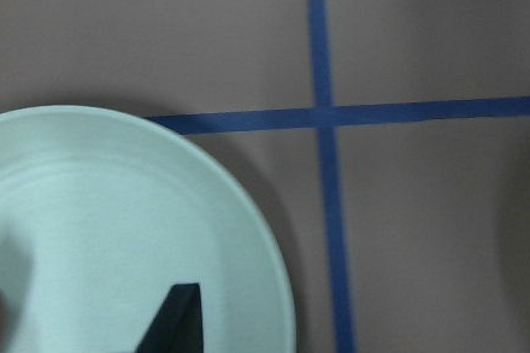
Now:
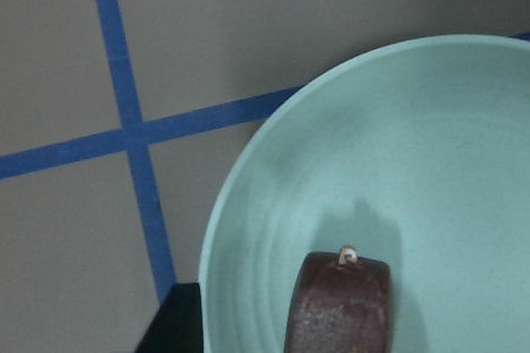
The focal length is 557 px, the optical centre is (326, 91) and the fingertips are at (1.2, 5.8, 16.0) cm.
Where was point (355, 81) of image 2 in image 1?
[14, 131]
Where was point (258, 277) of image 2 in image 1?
out of view
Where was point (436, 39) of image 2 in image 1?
[82, 108]
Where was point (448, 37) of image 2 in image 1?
[91, 109]
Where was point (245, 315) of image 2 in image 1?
out of view
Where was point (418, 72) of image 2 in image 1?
[75, 133]
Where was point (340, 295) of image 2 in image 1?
out of view
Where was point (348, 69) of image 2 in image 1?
[3, 120]
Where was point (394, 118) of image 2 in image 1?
[56, 167]
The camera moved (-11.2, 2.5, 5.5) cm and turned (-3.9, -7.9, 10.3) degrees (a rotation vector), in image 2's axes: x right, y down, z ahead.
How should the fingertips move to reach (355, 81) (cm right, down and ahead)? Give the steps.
Same point in image 1: (14, 131)
Lens distortion: small
Corrected for the turn = (14, 131) rotated by (3.9, 7.9, -10.3) degrees = (117, 137)
Parallax in x = 117 - 355 = -238 px
Pixels from centre = 117 - 326 = -209 px
Depth = (focal length · move right - pixels from centre · move ahead) / parallax = (557 · (-11.2) - (-209) · 5.5) / (-238) = (-6238.4 - (-1149.5)) / (-238) = -5088.9 / (-238) = 21.4 cm
Right of the camera = (x - centre x) · depth / focal length = (355 - 326) · 21.4 / 557 = 1.1 cm
Down from the camera = (y - centre y) · depth / focal length = (81 - 91) · 21.4 / 557 = -0.4 cm
From the fingertips = (right, down, depth) - fingertips = (1.1, -0.4, 21.4) - (1.2, 5.8, 16.0) = (-0.1, -6.2, 5.4) cm
Would closing now pinch that exact spot? no
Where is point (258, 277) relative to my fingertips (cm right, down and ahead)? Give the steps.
Same point in image 1: out of view, so can't triangulate
Estimated depth ≈ 22.3 cm
Right of the camera = (x - centre x) · depth / focal length = (258 - 326) · 22.3 / 557 = -2.7 cm
Down from the camera = (y - centre y) · depth / focal length = (277 - 91) · 22.3 / 557 = 7.4 cm
From the fingertips = (right, down, depth) - fingertips = (-2.7, 7.4, 22.3) - (1.2, 5.8, 16.0) = (-3.9, 1.6, 6.3) cm
Would closing now pinch that exact spot? no
